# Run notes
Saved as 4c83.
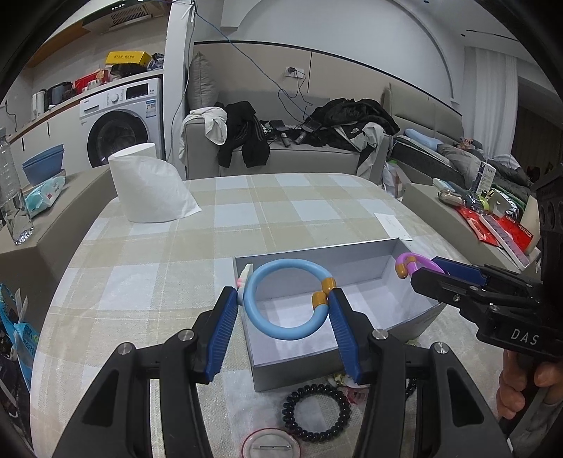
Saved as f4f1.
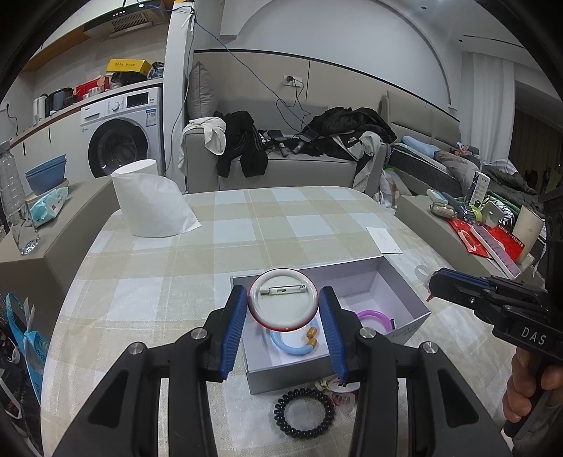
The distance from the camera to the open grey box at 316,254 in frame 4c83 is 0.198 m.
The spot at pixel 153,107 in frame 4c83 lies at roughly 0.925 m from the camera.
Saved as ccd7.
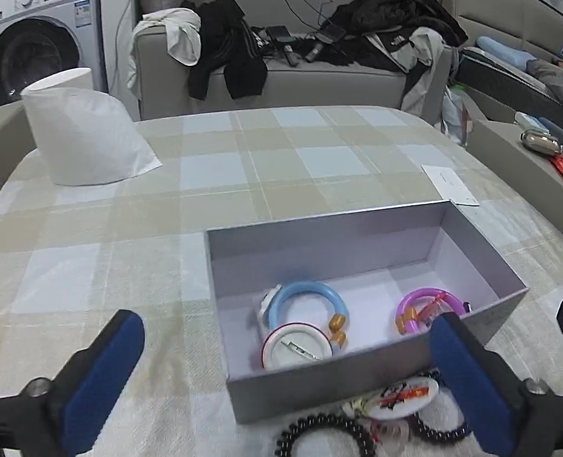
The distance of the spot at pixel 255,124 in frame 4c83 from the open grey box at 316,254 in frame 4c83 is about 1.288 m.
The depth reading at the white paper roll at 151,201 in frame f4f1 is 0.317 m.
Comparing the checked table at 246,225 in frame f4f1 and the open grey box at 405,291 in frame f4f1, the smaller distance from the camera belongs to the open grey box.
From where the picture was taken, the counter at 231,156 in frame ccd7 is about 0.396 m away.
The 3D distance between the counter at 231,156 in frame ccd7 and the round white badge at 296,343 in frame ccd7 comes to 0.267 m.
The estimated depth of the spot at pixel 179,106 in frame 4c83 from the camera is 1.009 m.
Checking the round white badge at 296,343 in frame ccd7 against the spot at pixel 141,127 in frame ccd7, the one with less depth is the round white badge at 296,343 in frame ccd7.
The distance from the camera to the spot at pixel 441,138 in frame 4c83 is 1.958 m.
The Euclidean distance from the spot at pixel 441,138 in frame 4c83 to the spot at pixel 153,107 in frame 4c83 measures 2.999 m.
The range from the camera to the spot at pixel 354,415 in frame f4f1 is 0.141 m.
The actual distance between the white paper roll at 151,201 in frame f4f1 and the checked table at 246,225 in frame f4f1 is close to 0.179 m.
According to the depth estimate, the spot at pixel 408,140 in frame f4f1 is 1.780 m from the camera.
